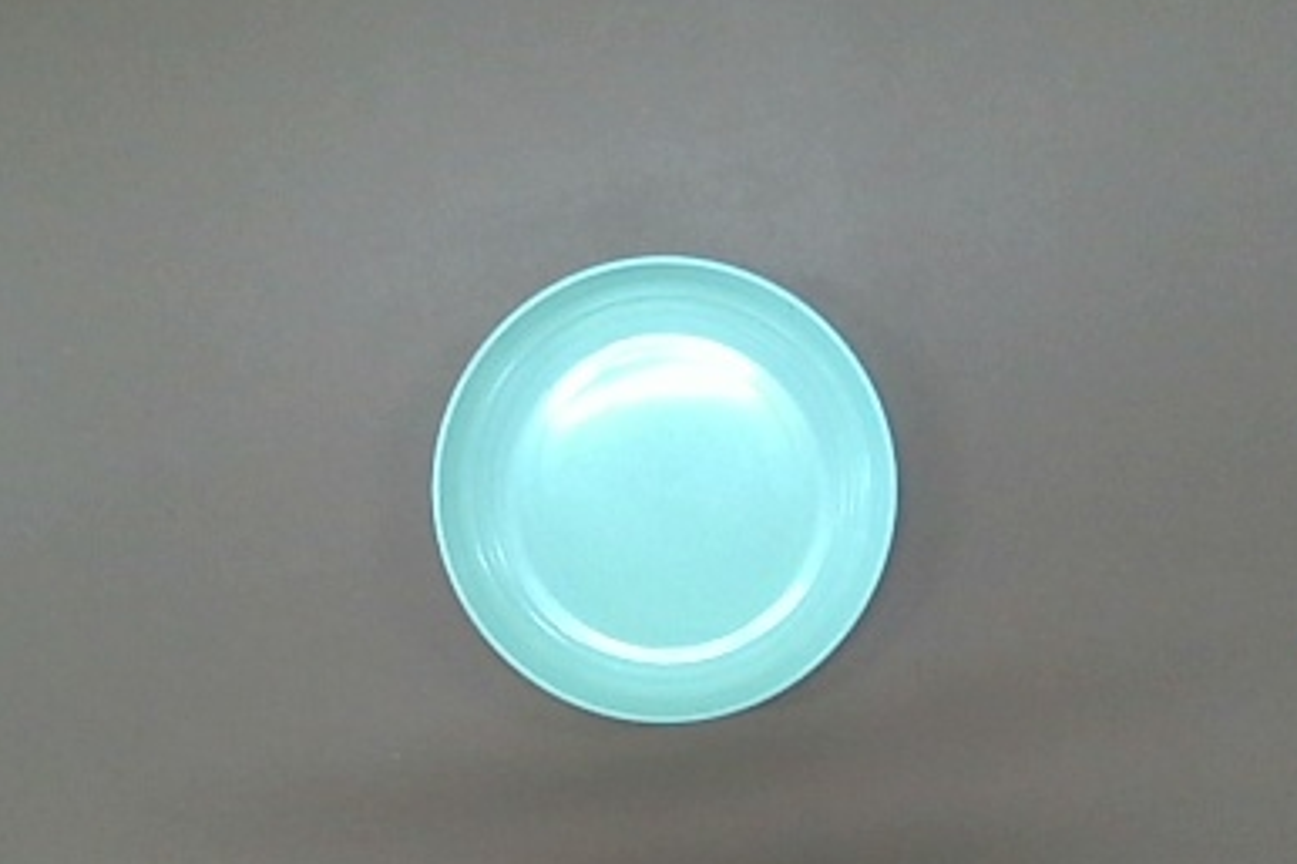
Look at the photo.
the green plate located at x=666, y=458 depth from viewpoint (cm): 56.7
the green plate located at x=666, y=458 - width (cm): 19.6
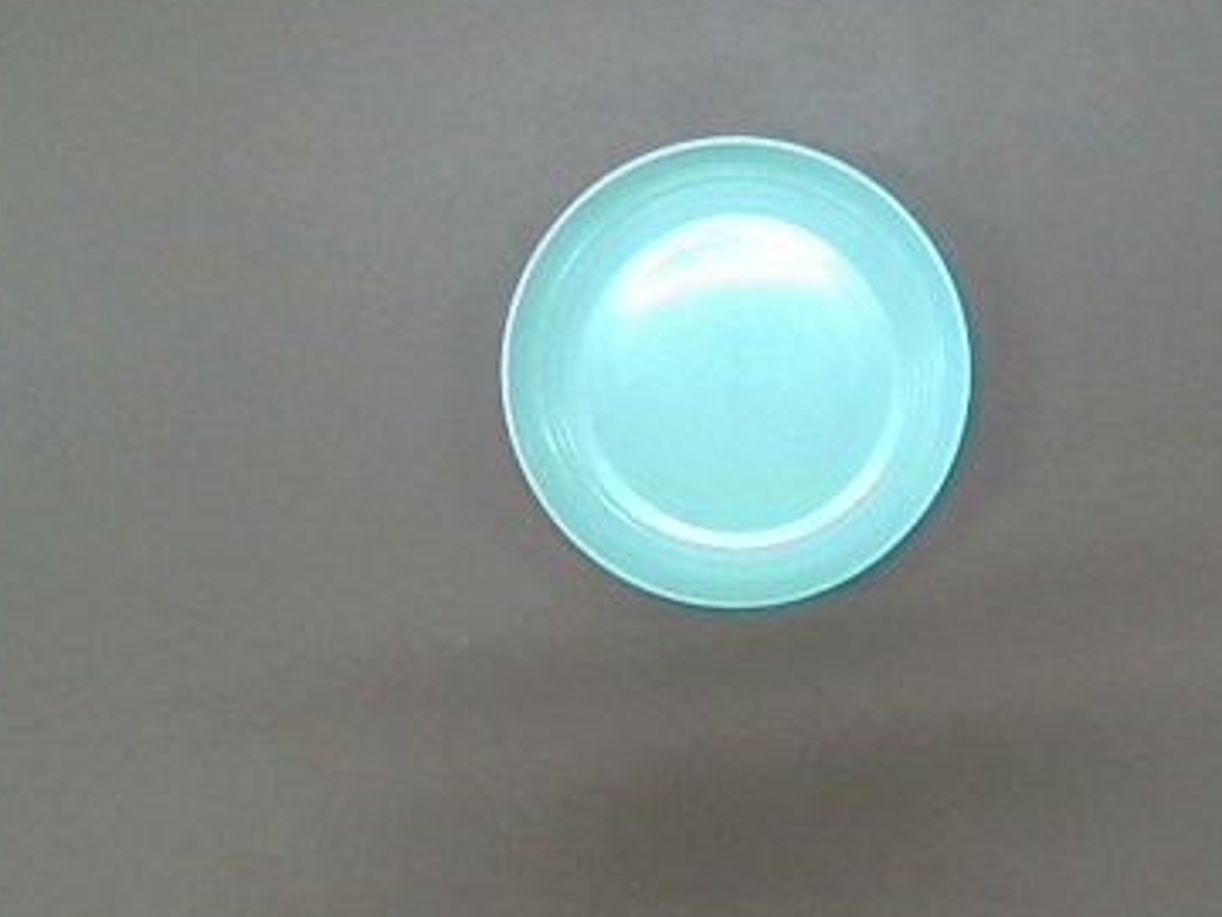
the green plate depth from viewpoint (cm): 56.8
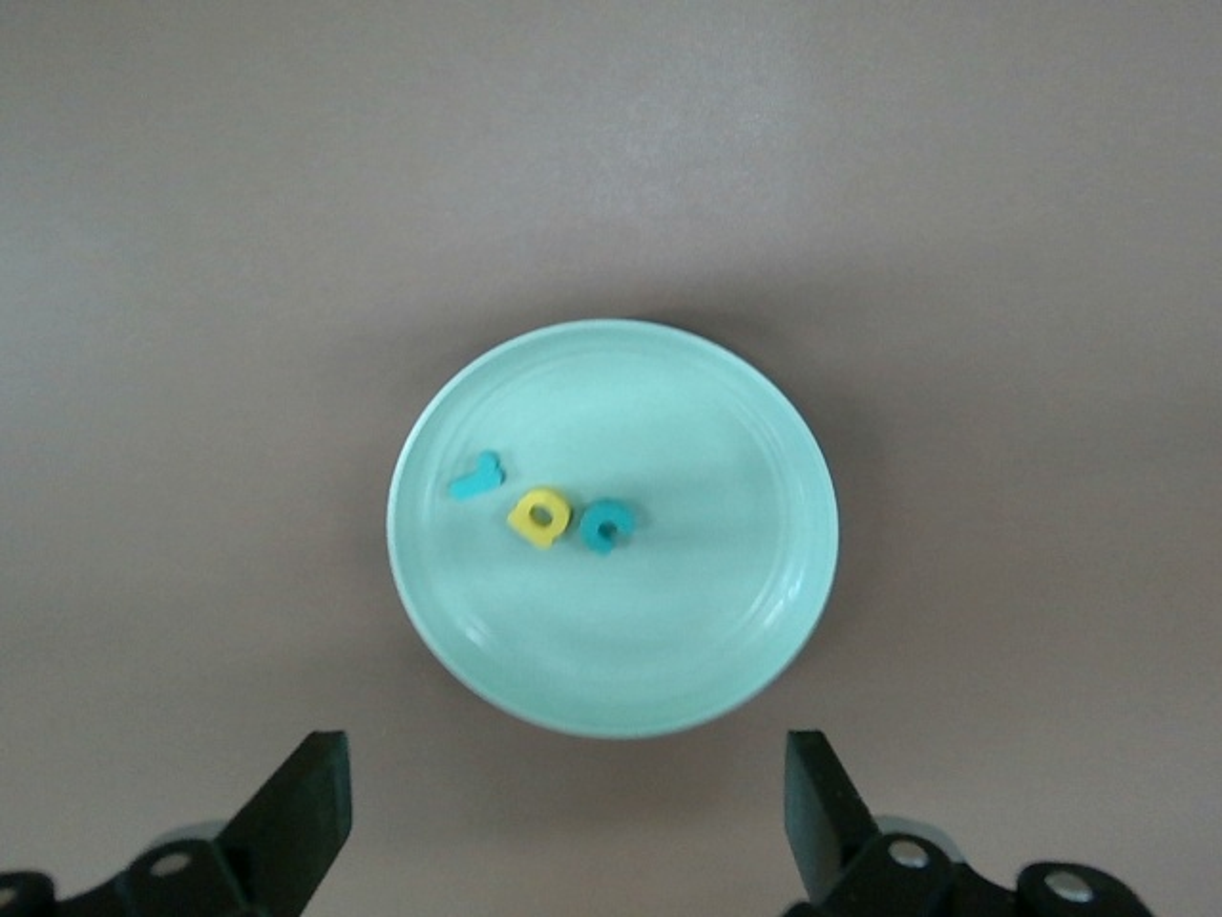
the green plate depth from viewpoint (cm): 35.3
